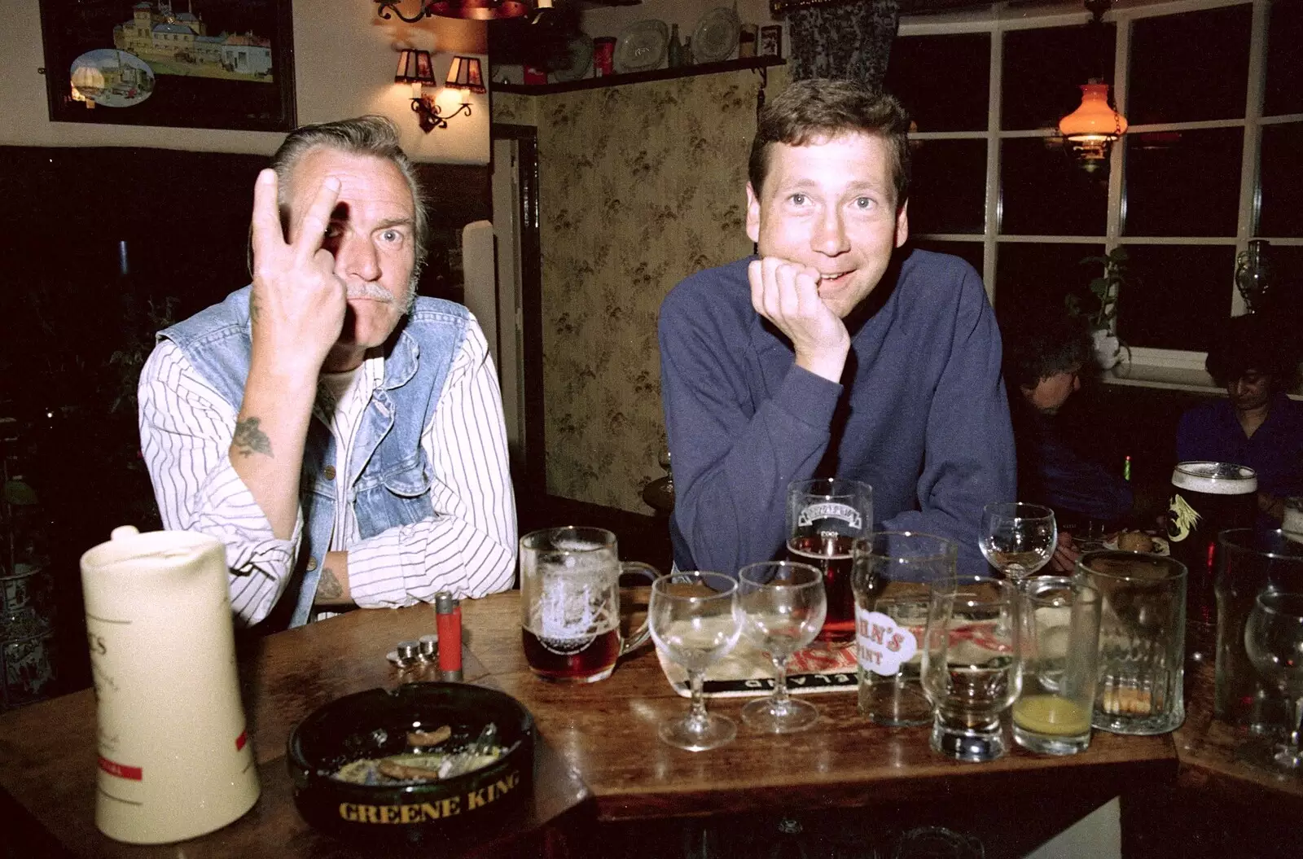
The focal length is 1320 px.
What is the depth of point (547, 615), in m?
1.062
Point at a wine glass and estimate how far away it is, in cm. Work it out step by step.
Position in the image: (695, 646)
Opposite edges: (694, 572), (699, 751)
Span in the image = sqrt((699 - 694)^2 + (751 - 572)^2) = 179 px
Actual span ≈ 13.4 cm
Distance from the camera = focal length * actual span / span in the image = 1320 * 13.4 / 179 = 98.8 cm
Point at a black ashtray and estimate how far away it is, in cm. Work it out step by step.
Position in the image: (420, 800)
Opposite edges: (290, 769), (532, 761)
Span in the image = sqrt((532 - 290)^2 + (769 - 761)^2) = 242 px
Actual span ≈ 15.9 cm
Distance from the camera = focal length * actual span / span in the image = 1320 * 15.9 / 242 = 86.7 cm
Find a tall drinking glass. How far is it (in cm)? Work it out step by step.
Position in the image: (897, 620)
Opposite edges: (886, 724), (905, 531)
Span in the image = sqrt((905 - 886)^2 + (724 - 531)^2) = 194 px
Actual span ≈ 14.9 cm
Distance from the camera = focal length * actual span / span in the image = 1320 * 14.9 / 194 = 101.4 cm
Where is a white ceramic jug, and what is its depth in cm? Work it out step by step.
Position in the image: (164, 687)
Opposite edges: (151, 533), (180, 839)
Span in the image = sqrt((180 - 151)^2 + (839 - 533)^2) = 307 px
Actual span ≈ 19.6 cm
Distance from the camera = focal length * actual span / span in the image = 1320 * 19.6 / 307 = 84.3 cm
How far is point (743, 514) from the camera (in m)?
1.276
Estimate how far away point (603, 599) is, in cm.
106.9
